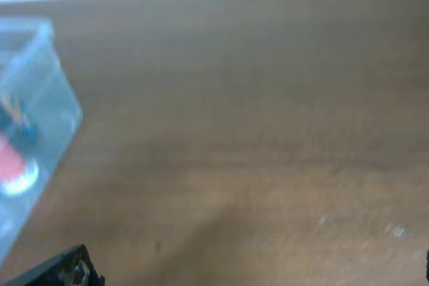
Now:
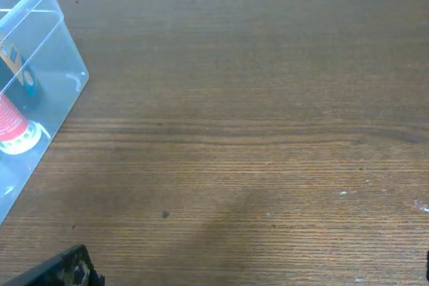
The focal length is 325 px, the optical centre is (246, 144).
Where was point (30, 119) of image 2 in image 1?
[28, 158]
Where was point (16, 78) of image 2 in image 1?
[17, 123]
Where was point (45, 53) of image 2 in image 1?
[42, 96]
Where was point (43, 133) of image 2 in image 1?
[40, 171]
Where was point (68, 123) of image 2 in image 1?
[64, 159]
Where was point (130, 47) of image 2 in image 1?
[121, 84]
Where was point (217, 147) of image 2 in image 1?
[205, 180]
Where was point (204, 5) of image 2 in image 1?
[190, 42]
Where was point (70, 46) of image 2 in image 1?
[65, 87]
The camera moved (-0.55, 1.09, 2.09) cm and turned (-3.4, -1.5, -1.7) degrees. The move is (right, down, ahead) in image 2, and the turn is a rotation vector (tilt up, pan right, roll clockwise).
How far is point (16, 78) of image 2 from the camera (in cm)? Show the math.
Same point in image 1: (17, 123)
Lens distortion: small
Without the rotation = (17, 123) rotated by (3.4, 1.5, 1.7) degrees = (29, 97)
Shift in y = 97 - 78 = 19 px
Pixels from centre = 97 - 144 = -47 px
Depth = (focal length * move down - pixels from centre * move ahead) / shift = (325 * 1.09 - (-47) * 2.09) / 19 = (354.25 - (-98.23)) / 19 = 452.48 / 19 = 23.8 cm
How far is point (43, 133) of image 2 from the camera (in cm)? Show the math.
Same point in image 1: (40, 171)
Lens distortion: small
Without the rotation = (40, 171) rotated by (3.4, 1.5, 1.7) degrees = (52, 146)
Shift in y = 146 - 133 = 13 px
Pixels from centre = 146 - 144 = 2 px
Depth = (focal length * move down - pixels from centre * move ahead) / shift = (325 * 1.09 - 2 * 2.09) / 13 = (354.25 - 4.18) / 13 = 350.07 / 13 = 26.9 cm
